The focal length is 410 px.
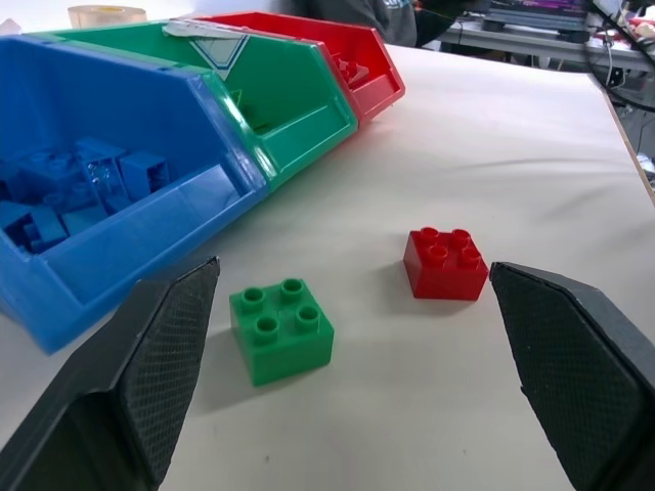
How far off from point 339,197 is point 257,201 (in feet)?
0.252

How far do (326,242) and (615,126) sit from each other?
0.397m

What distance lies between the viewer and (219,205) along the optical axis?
17.9 centimetres

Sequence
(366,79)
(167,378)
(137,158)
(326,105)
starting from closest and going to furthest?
(167,378), (137,158), (326,105), (366,79)

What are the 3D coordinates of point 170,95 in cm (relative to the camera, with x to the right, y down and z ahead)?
(-7.5, -7.3, 19.4)

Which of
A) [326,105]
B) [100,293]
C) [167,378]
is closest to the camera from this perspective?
[167,378]

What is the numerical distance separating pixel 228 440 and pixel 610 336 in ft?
0.370

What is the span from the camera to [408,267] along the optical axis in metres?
0.203

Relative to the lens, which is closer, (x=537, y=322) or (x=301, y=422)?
(x=537, y=322)

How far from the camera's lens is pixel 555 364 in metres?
0.076

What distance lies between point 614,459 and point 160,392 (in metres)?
0.074

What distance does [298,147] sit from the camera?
0.235 meters

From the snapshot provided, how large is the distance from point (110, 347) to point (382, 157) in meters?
0.281

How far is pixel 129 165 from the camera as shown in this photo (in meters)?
0.207

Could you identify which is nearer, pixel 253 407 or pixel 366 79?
pixel 253 407

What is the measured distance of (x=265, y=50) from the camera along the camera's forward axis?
0.302m

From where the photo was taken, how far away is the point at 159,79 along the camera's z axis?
193 mm

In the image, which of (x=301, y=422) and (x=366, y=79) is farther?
(x=366, y=79)

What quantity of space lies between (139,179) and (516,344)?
7.51 inches

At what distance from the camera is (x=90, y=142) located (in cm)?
22.7

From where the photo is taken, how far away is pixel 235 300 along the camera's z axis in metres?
0.156

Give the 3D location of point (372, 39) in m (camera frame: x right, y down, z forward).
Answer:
(0.043, -0.195, 0.378)

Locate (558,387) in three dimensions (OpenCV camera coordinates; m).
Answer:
(0.044, 0.026, 0.075)
